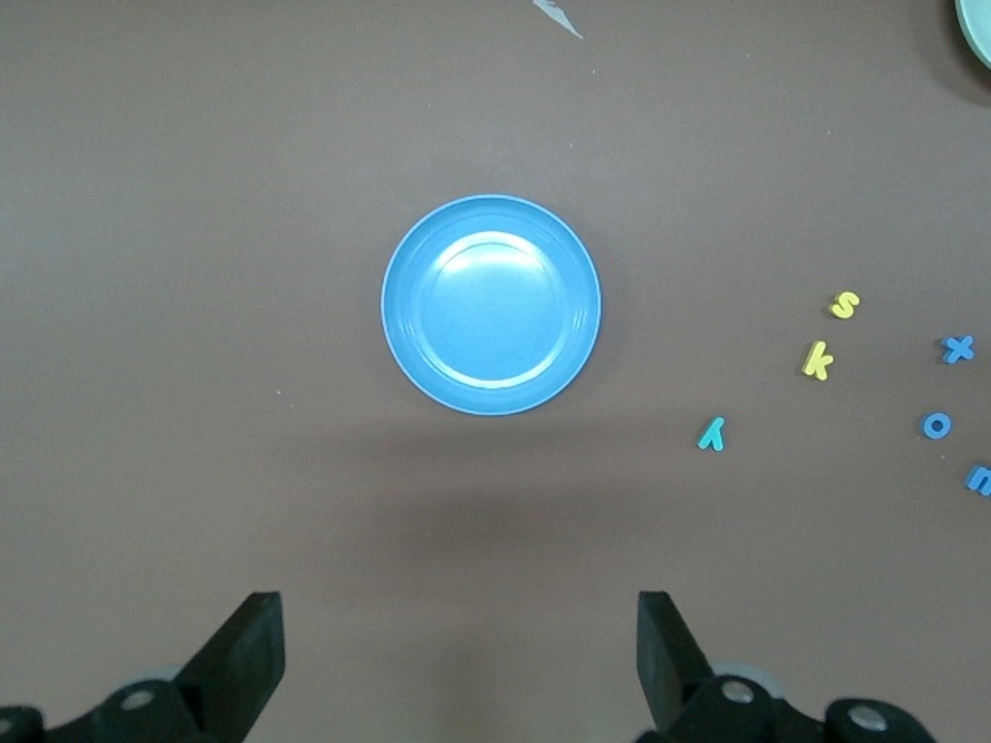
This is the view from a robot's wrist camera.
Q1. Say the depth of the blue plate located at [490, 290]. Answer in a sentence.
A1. The depth is 55.6 cm.

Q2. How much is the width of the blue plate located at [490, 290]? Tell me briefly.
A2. Roughly 19.7 cm.

